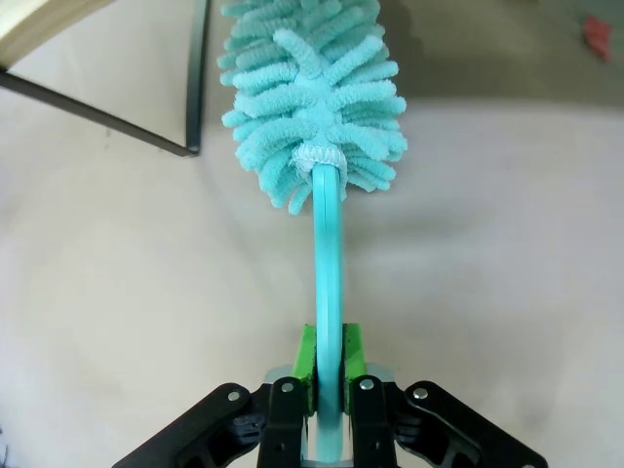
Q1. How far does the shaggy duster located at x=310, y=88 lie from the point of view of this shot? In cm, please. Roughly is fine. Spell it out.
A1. twelve centimetres

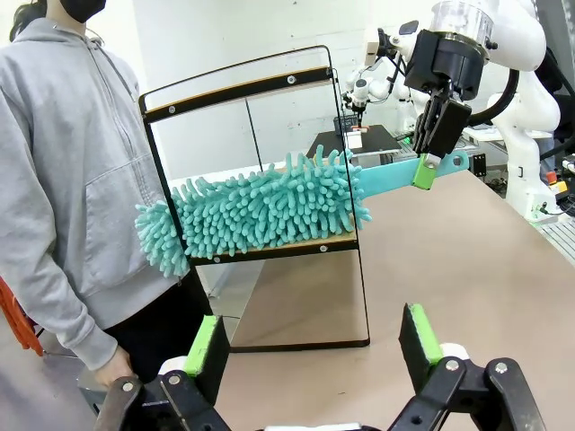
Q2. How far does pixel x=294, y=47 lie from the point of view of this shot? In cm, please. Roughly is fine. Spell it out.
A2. three hundred eighteen centimetres

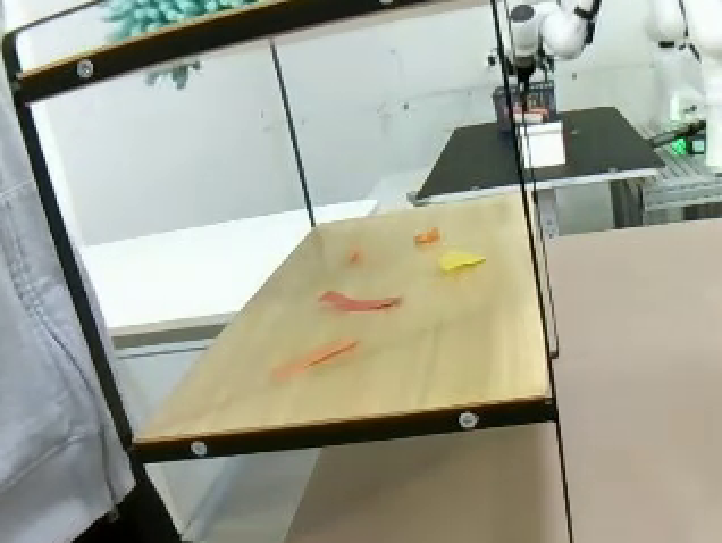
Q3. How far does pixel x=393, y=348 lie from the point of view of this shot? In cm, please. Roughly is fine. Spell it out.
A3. forty-three centimetres

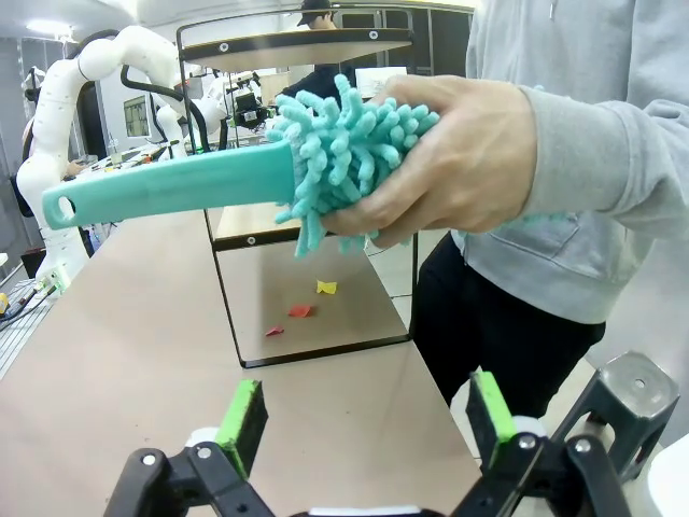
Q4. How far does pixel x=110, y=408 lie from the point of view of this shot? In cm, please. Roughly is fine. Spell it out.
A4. thirty-seven centimetres

